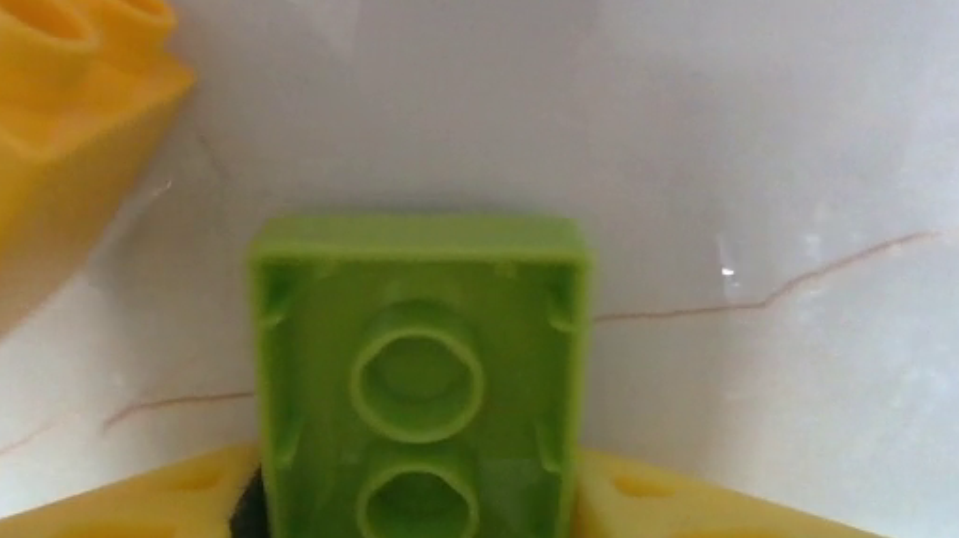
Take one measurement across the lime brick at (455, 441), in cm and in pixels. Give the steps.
Real span ≈ 3.2 cm
Endpoints: (262, 441), (576, 441)
Span in pixels = 576 − 262 = 314 px
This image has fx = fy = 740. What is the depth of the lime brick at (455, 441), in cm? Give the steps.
Depth = focal length × real span ÷ span in pixels = 740 × 3.2 ÷ 314 = 7.5 cm
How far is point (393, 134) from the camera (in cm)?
7.7
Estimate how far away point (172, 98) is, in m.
0.069
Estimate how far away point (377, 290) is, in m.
0.073
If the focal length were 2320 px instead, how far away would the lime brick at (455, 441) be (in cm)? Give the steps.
Depth = focal length × real span ÷ span in pixels = 2320 × 3.2 ÷ 314 = 23.6 cm
